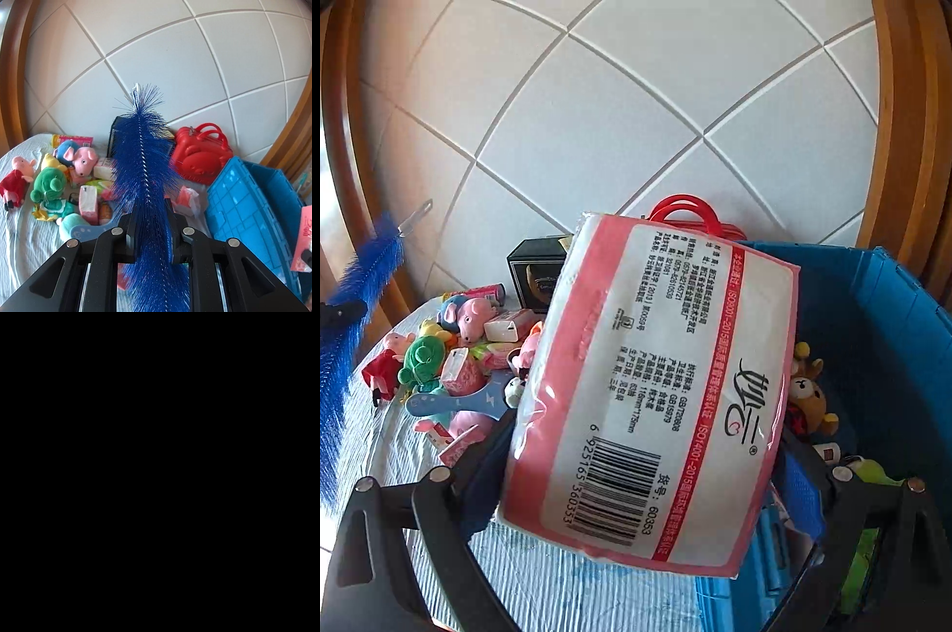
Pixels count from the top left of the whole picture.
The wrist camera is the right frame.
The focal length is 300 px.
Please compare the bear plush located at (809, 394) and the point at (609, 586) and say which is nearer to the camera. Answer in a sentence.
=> In the comparison between the bear plush located at (809, 394) and the point at (609, 586), the closer to the camera is the point at (609, 586).
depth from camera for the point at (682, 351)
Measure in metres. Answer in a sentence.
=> From the viewpoint of this photo, the point at (682, 351) is 0.091 metres away.
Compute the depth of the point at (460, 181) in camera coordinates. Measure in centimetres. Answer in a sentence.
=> Looking through the camera, the point at (460, 181) is about 70.7 centimetres away.
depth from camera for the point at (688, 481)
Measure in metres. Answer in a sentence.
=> The distance between the lens and the point at (688, 481) is 0.078 metres.
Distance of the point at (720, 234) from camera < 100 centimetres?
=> Yes.
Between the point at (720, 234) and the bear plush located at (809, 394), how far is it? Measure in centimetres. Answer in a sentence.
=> The bear plush located at (809, 394) and the point at (720, 234) are 36.2 centimetres apart.
